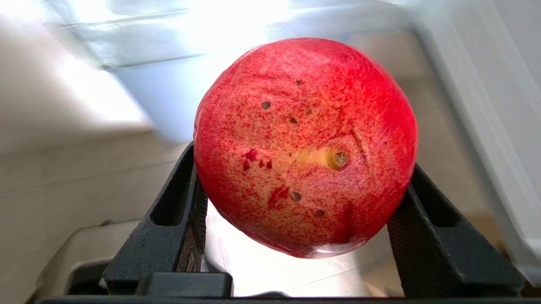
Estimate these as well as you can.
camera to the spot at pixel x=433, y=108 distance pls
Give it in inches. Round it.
It's about 53 inches away.
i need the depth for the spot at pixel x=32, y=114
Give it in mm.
Maybe 773 millimetres.
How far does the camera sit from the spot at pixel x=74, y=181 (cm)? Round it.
It's about 109 centimetres away.
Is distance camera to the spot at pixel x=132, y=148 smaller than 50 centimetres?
no
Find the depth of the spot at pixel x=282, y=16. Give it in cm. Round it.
Its depth is about 34 centimetres.
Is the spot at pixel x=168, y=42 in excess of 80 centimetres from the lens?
no
